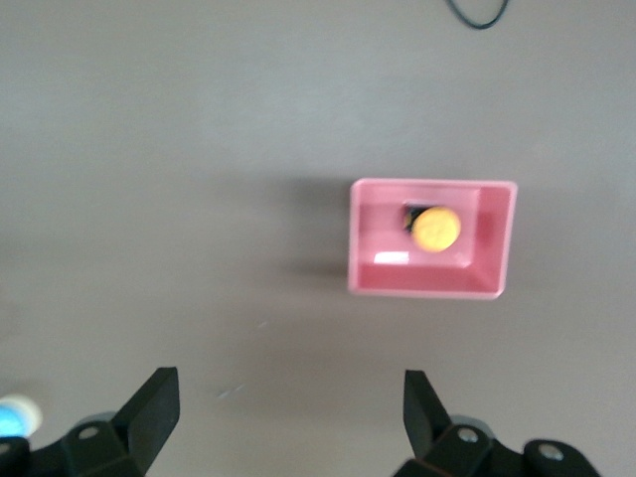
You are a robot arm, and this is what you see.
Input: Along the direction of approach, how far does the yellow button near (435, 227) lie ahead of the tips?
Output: About 18.0 cm along the axis.
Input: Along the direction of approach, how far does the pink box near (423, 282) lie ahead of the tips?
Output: About 23.4 cm along the axis.
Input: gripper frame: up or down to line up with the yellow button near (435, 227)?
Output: You'd move up.
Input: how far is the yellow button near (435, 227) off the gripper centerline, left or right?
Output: 11.4 cm to the right or so.
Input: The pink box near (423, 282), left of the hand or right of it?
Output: Going by the photo, right.
